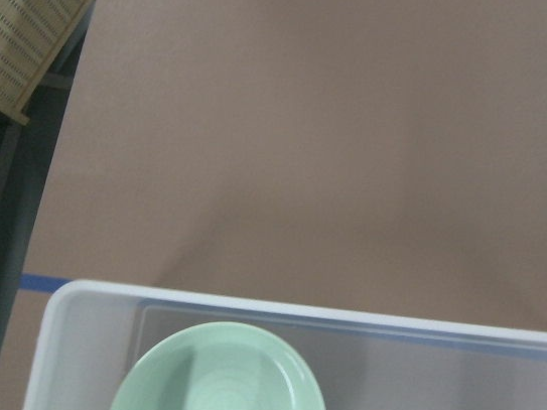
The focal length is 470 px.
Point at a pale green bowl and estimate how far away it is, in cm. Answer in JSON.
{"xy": [224, 369], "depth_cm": 30.3}
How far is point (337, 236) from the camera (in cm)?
32.9
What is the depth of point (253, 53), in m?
0.35
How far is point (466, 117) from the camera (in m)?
0.36
